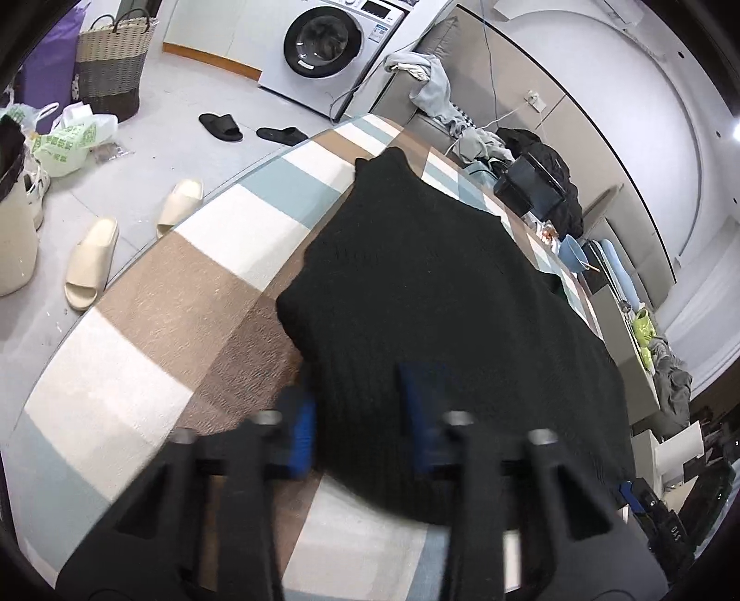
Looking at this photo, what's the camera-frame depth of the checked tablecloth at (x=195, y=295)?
roughly 0.118 meters

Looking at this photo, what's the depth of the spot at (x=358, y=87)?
roughly 1.483 meters

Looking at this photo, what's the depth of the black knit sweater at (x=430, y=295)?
roughly 0.174 meters

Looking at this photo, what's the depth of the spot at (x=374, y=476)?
roughly 0.108 meters

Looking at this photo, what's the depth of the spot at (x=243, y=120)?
roughly 1.216 meters

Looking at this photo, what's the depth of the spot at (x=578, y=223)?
roughly 1.504 meters

